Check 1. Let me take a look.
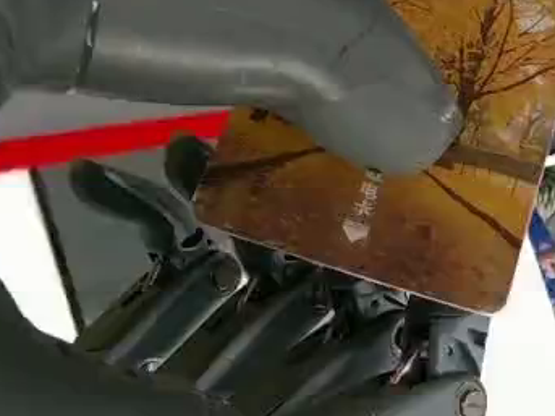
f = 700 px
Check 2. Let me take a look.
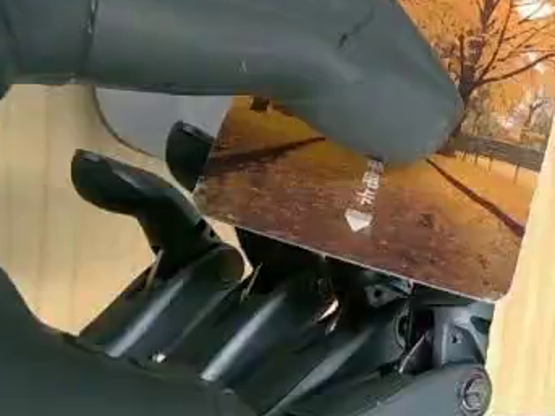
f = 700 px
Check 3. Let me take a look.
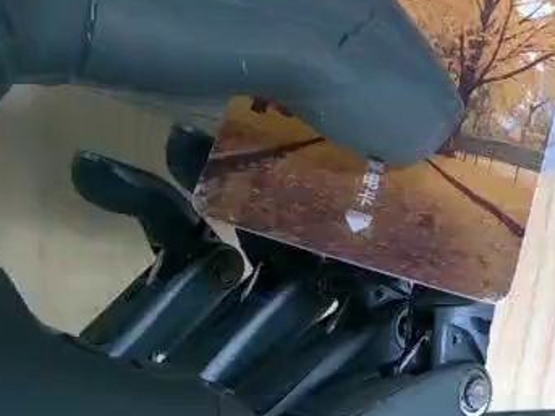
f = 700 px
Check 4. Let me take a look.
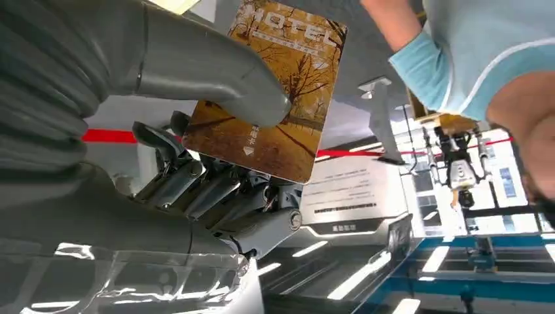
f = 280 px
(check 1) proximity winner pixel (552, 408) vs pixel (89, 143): Pixel (89, 143)
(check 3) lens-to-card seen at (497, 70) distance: 0.13 meters
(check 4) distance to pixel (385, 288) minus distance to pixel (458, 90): 2.91 meters
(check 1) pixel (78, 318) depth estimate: 3.21 meters
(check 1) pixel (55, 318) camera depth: 3.13 meters
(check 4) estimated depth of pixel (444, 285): 3.17 meters
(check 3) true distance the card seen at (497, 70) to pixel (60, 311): 0.12 meters
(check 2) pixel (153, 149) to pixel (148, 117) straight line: 0.01 meters
